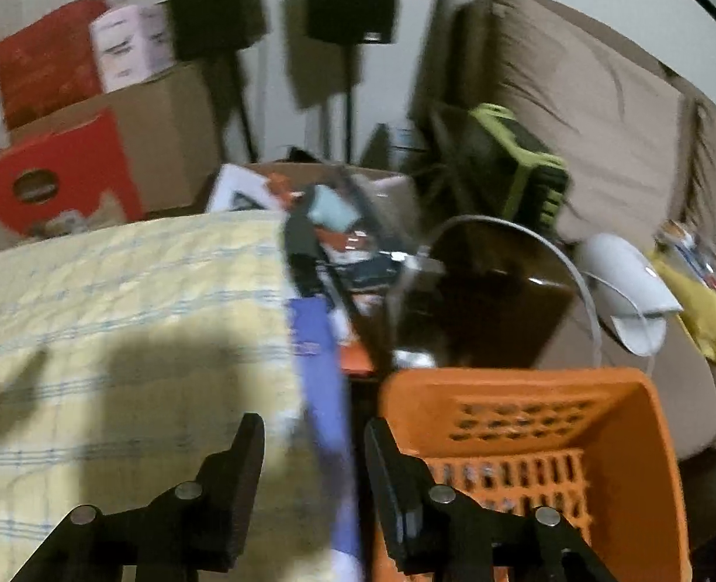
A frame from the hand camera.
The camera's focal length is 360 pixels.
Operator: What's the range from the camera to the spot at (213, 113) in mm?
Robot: approximately 709 mm
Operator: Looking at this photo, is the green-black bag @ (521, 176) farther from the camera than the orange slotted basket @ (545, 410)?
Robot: yes
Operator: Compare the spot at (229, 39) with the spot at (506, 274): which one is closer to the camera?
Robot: the spot at (506, 274)
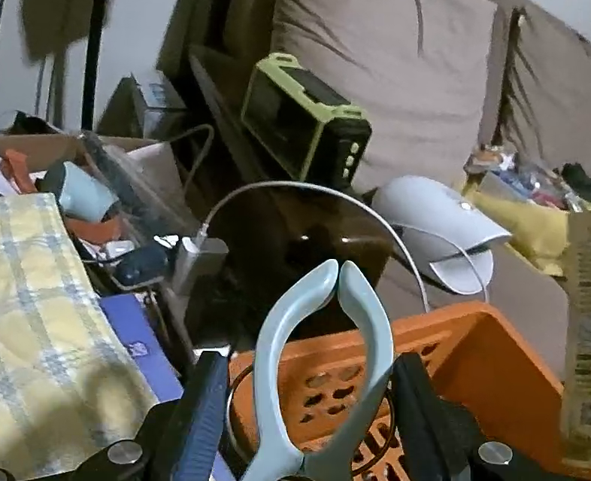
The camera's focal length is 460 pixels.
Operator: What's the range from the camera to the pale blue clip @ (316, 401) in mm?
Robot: approximately 317 mm
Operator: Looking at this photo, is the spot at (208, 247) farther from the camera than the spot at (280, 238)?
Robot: yes
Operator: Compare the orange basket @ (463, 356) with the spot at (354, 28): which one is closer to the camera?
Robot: the orange basket @ (463, 356)
